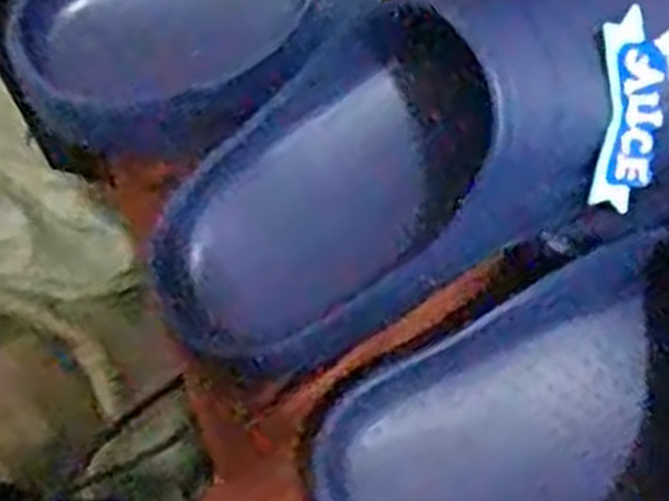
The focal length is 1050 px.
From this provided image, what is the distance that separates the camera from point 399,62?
0.422 metres

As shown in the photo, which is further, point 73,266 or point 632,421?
point 73,266

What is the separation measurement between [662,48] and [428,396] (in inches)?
6.21

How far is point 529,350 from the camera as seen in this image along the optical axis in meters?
0.406

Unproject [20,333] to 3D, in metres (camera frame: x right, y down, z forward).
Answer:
(-0.265, 0.071, 0.953)

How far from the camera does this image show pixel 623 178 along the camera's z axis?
1.109 feet

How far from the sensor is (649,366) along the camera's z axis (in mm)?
403

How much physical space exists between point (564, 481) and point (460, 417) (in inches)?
1.89

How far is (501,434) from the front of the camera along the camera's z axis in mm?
402

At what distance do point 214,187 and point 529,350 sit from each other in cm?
14.3

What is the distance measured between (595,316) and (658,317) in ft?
0.083

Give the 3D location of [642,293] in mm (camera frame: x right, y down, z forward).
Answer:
(122, 17, 406)

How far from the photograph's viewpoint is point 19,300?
988mm

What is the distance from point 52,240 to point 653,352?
0.697 meters

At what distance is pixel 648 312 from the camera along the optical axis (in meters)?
0.406

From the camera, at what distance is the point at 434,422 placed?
0.402 meters

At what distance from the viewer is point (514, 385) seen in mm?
405

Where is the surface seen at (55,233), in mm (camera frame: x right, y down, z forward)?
(-245, -16, 988)

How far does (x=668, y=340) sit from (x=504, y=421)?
2.86 inches
